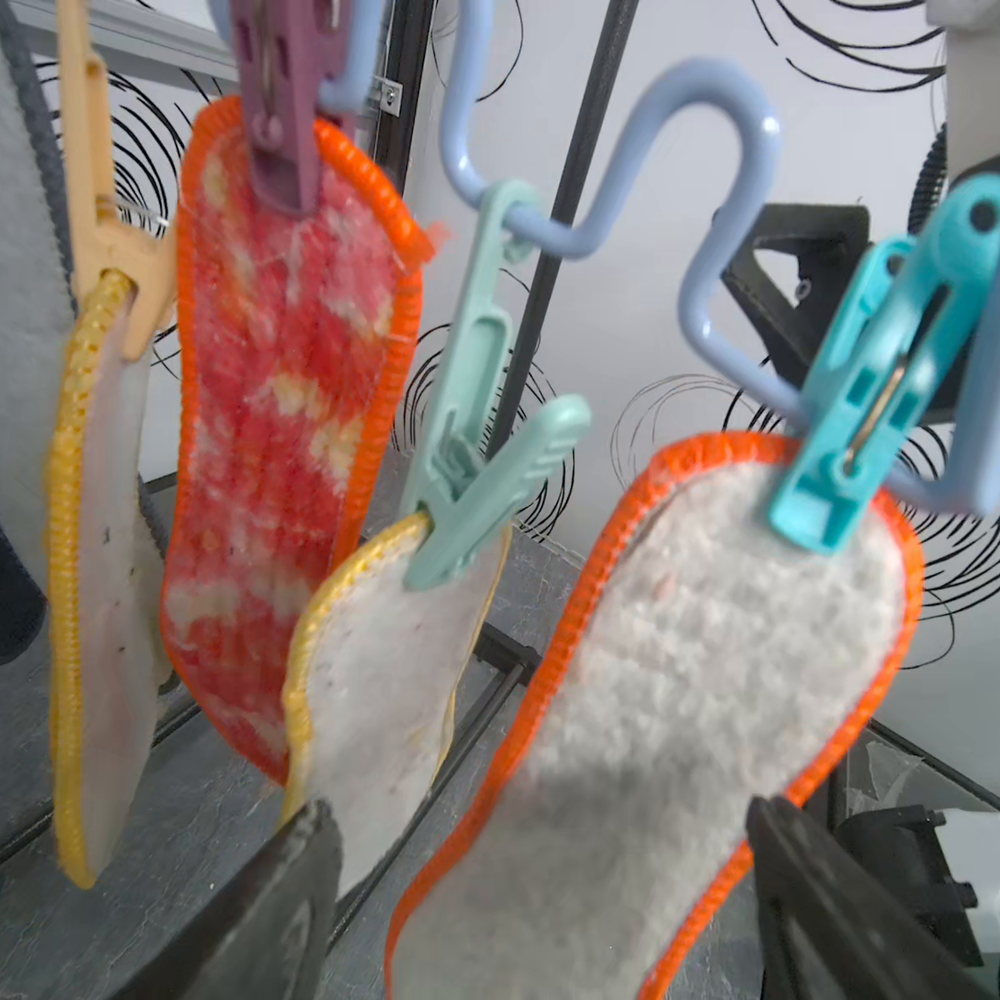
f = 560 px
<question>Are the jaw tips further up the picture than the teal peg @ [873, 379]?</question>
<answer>no</answer>
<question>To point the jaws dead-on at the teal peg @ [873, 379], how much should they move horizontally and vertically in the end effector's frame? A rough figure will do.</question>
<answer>right: 5 centimetres, up: 7 centimetres</answer>
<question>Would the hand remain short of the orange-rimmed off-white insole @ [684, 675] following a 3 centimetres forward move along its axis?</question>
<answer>no</answer>
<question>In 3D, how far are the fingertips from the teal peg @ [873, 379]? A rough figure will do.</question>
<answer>9 centimetres</answer>
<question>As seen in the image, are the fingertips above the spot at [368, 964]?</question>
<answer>yes</answer>
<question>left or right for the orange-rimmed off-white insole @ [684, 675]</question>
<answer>right</answer>
